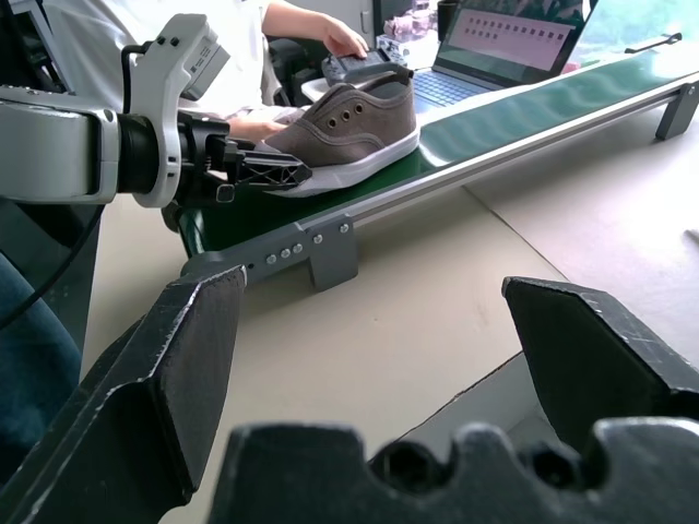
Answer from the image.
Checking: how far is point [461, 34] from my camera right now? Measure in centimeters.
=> 79.7cm
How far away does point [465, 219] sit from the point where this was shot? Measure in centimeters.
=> 40.0cm
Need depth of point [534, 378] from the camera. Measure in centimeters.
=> 9.3cm
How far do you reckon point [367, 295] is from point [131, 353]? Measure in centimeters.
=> 28.5cm
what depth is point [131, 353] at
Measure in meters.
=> 0.062m
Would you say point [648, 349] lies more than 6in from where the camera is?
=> no
